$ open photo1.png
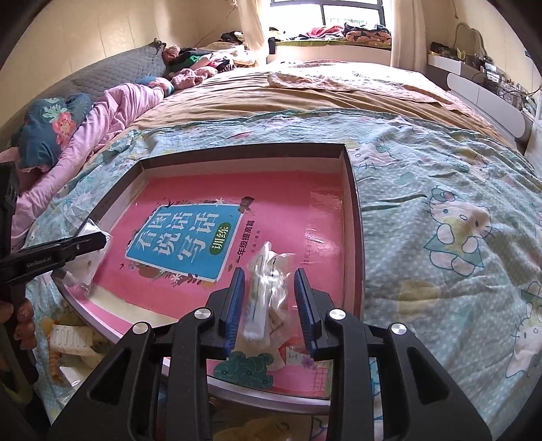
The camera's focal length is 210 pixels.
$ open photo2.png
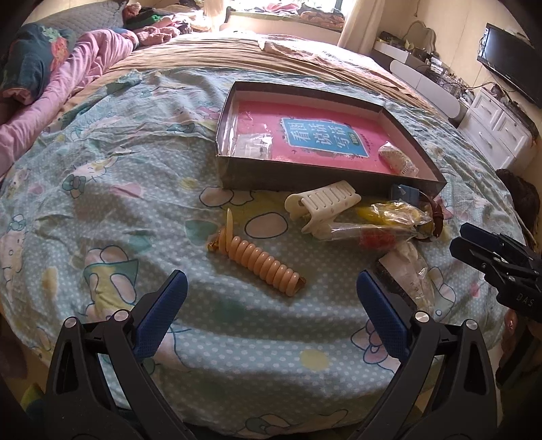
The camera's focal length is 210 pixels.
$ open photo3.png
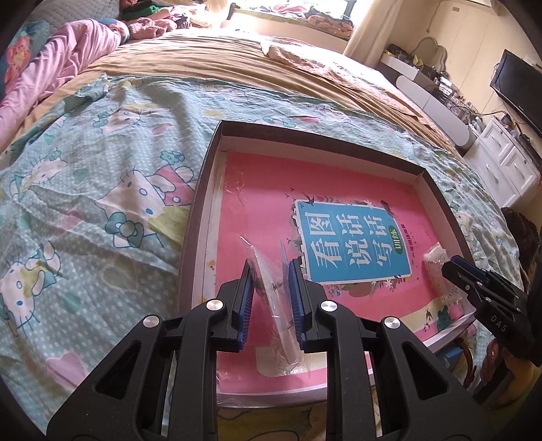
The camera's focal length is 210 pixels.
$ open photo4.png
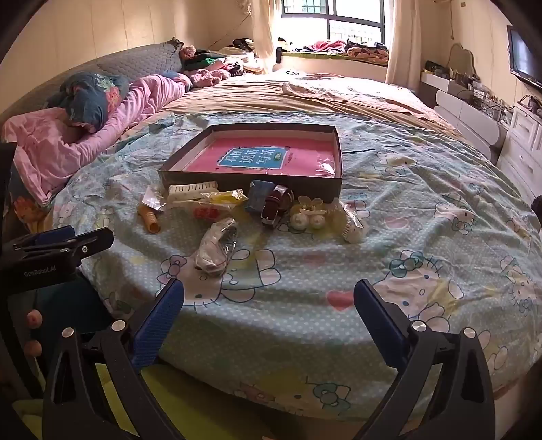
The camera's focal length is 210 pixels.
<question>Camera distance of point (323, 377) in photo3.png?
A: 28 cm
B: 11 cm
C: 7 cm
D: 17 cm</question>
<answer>B</answer>
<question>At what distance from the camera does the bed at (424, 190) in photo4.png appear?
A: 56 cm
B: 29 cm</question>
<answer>B</answer>
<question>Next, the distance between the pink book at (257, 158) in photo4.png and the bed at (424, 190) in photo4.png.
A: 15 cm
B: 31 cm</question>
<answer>B</answer>
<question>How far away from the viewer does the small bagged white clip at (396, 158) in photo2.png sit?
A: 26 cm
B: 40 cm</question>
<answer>A</answer>
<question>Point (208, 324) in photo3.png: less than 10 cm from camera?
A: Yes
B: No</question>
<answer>A</answer>
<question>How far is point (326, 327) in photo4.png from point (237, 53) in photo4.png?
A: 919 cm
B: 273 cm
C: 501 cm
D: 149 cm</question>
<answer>B</answer>
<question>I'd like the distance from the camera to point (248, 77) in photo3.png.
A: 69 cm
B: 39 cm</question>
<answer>B</answer>
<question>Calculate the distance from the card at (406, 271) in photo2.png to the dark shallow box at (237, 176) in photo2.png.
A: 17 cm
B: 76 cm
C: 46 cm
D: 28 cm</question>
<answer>A</answer>
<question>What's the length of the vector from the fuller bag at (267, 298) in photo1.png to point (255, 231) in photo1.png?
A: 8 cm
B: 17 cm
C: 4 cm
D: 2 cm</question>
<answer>A</answer>
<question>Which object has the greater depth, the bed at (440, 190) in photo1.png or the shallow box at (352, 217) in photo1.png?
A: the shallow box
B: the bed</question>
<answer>B</answer>
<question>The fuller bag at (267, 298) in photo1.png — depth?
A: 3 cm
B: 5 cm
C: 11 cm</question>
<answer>C</answer>
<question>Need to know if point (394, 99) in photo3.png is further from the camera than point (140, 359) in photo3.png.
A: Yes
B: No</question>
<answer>A</answer>
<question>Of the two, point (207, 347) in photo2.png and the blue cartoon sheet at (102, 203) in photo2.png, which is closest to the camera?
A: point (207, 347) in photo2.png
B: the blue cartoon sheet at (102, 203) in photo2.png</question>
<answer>A</answer>
